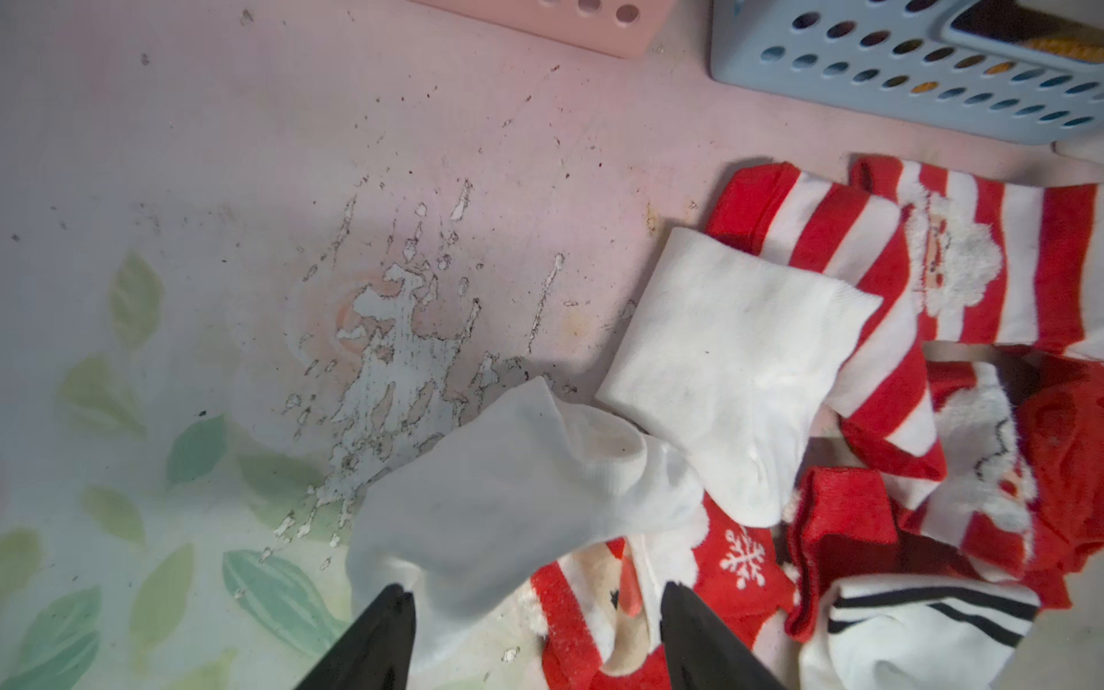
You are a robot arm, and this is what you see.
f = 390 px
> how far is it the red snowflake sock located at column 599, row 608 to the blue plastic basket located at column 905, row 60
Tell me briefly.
~22.7 cm
